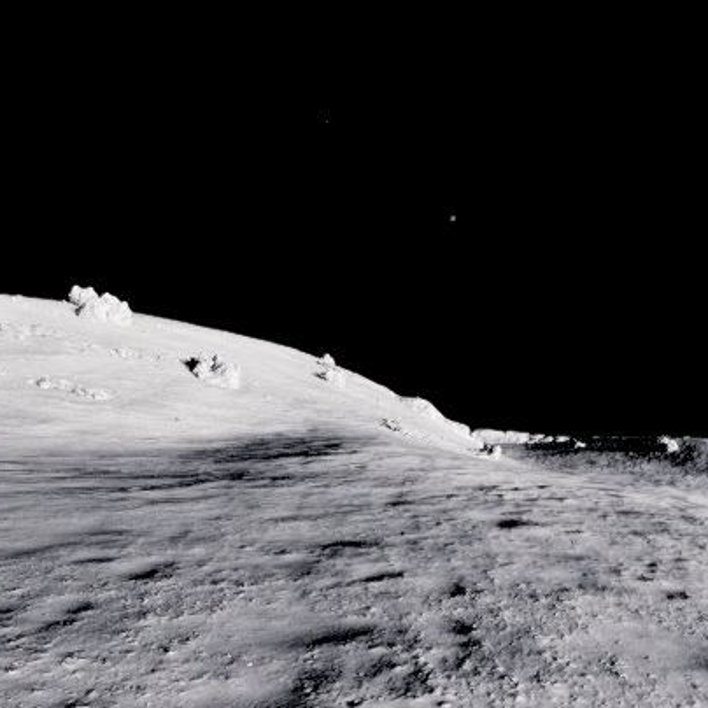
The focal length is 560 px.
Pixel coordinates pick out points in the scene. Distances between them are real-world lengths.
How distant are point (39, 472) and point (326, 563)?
515 inches

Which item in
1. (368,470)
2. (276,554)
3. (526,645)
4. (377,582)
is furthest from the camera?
(368,470)

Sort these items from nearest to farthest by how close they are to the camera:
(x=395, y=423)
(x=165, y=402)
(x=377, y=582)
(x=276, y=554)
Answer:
(x=377, y=582) → (x=276, y=554) → (x=165, y=402) → (x=395, y=423)

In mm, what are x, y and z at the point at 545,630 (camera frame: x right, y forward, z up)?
(2103, 5816, -3055)

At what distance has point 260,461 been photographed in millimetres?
24106

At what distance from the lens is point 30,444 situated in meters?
26.9

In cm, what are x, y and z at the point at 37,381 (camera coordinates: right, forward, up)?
(-2485, 4366, -245)

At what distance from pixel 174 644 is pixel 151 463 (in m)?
18.8

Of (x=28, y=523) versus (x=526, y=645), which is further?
(x=28, y=523)

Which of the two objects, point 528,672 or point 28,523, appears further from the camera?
point 28,523

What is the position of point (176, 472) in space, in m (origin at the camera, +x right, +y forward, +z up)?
(-6.37, 19.49, -4.34)

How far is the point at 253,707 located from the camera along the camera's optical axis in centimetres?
387

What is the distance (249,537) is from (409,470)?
13.0 metres

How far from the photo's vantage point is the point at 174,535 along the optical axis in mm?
9432

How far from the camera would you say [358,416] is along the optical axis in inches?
2474

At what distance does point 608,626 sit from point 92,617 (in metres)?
5.66

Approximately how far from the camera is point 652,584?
321 inches

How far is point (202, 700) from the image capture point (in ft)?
12.9

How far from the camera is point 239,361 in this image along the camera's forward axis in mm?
76871

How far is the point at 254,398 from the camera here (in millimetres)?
59266

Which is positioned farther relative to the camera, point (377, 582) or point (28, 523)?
point (28, 523)

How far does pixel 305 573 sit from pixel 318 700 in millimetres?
3491

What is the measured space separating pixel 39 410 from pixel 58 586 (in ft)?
114
